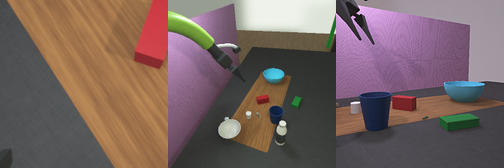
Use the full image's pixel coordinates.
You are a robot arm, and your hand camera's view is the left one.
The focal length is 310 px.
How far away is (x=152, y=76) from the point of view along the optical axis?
14.81 inches

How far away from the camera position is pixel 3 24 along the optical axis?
0.414 metres

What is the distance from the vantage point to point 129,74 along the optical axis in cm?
38.1

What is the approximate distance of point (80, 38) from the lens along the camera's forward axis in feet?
1.302

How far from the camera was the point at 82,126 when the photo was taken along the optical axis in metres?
0.377

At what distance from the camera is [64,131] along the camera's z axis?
0.378m

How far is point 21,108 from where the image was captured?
390 mm
